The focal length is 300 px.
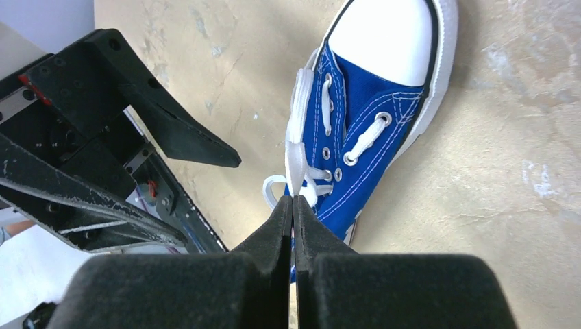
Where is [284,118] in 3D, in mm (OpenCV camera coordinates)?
(-11, -50, 290)

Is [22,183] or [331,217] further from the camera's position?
[331,217]

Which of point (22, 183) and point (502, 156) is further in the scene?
point (502, 156)

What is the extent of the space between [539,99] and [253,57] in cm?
23.0

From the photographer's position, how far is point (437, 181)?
210 mm

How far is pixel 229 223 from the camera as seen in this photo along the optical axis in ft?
1.381

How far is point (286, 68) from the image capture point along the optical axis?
0.268m

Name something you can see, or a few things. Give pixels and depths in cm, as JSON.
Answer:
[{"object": "blue canvas sneaker", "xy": [370, 116], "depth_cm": 17.7}]

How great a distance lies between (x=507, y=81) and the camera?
16.6 cm

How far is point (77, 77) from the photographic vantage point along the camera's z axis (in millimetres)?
188

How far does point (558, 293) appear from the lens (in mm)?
181

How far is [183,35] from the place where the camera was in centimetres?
35.7

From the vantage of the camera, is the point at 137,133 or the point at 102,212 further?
the point at 137,133

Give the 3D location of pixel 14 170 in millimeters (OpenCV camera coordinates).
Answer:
(-142, 0, 148)

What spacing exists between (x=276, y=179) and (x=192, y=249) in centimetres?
29.7

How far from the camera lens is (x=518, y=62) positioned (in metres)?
0.160

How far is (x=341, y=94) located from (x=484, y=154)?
0.097m

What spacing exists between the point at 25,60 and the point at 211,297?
8.85 inches
